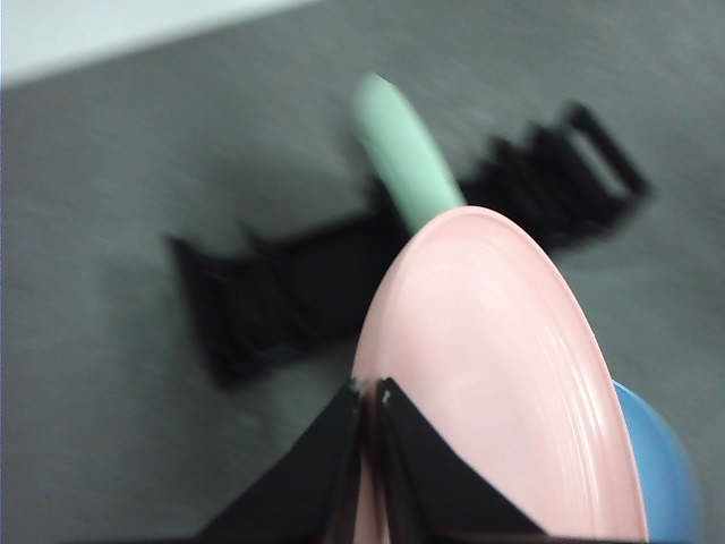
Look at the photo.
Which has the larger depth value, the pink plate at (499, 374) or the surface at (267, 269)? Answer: The surface at (267, 269)
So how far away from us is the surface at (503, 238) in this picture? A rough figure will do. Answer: 10 inches
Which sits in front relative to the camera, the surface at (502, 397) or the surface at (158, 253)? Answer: The surface at (502, 397)
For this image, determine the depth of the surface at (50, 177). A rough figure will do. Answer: 21 inches
